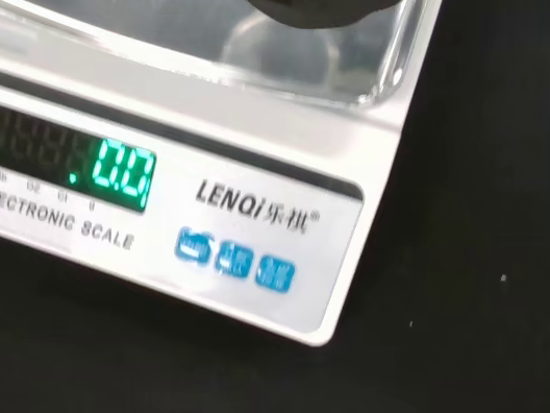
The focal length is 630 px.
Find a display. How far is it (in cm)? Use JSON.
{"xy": [108, 170], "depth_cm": 23.7}
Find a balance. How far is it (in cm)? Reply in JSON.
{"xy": [146, 97], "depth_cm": 22.7}
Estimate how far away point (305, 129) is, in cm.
22.1
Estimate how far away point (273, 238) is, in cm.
23.0
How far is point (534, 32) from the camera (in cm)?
28.2
